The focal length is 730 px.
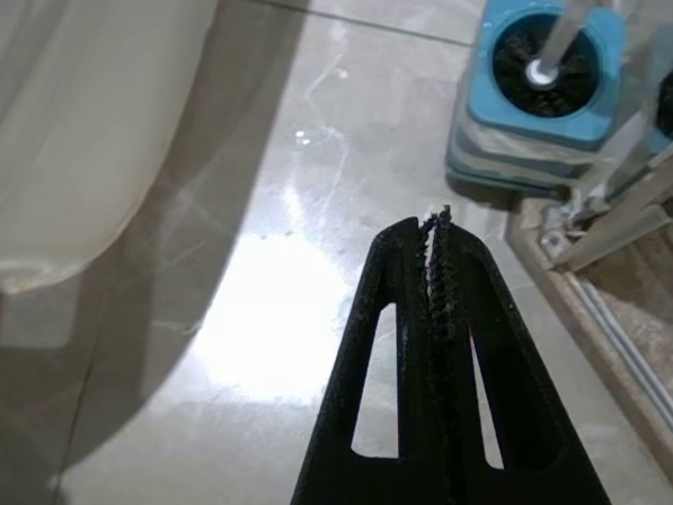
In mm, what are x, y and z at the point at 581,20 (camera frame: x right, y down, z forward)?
(142, -135, 425)

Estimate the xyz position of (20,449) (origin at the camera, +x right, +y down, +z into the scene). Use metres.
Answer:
(-0.274, 0.171, 0.631)

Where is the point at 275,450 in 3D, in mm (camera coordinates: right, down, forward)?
(-53, 173, 631)

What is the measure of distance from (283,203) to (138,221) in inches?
5.20

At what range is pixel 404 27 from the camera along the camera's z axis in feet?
2.297

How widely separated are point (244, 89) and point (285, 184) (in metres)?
0.098

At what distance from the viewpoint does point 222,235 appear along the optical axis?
0.664 meters

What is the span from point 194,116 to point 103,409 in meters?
0.276

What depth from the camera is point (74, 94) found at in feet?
1.603

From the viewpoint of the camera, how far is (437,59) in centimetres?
69.5

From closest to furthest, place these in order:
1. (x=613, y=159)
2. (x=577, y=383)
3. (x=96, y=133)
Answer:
1. (x=613, y=159)
2. (x=96, y=133)
3. (x=577, y=383)

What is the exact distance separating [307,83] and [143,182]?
0.576 ft

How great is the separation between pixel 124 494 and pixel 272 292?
0.215 meters

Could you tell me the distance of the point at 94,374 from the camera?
2.107ft

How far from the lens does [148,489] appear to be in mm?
623

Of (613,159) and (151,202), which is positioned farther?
(151,202)

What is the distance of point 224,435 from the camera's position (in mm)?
632

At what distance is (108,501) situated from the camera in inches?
24.46

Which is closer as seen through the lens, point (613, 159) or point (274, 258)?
point (613, 159)

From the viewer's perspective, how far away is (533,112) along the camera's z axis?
50.4cm

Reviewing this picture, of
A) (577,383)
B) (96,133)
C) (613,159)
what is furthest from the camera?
(577,383)

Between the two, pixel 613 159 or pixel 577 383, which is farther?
pixel 577 383

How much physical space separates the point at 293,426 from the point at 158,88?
31.3 centimetres
